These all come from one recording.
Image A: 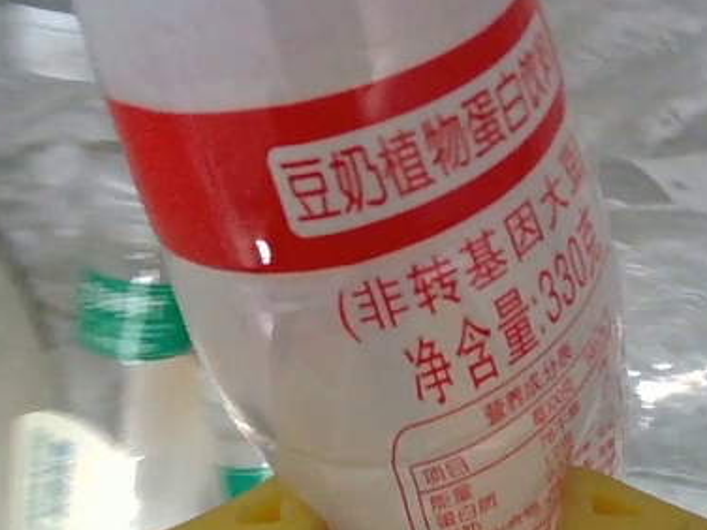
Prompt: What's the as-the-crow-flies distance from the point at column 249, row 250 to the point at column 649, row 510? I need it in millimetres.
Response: About 50 millimeters.

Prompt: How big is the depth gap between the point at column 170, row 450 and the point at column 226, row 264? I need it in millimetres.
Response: About 178 millimeters.

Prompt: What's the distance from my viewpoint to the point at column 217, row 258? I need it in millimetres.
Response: About 73 millimeters.

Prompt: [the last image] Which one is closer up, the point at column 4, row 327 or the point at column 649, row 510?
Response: The point at column 649, row 510.

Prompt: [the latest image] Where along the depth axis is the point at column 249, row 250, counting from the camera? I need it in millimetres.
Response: About 70 millimeters.

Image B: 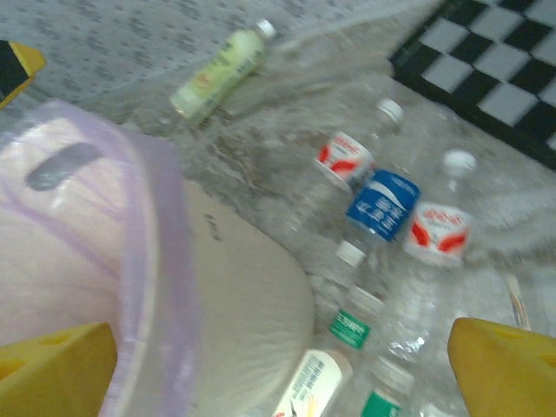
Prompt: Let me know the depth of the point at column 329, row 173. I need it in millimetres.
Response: About 422 millimeters.

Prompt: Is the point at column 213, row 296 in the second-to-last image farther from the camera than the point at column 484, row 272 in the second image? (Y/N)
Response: N.

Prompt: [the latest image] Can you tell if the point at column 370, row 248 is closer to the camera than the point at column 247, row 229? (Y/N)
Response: N.

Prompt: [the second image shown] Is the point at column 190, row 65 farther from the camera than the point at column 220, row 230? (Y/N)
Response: Y.

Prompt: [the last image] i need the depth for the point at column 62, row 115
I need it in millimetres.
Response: About 249 millimeters.

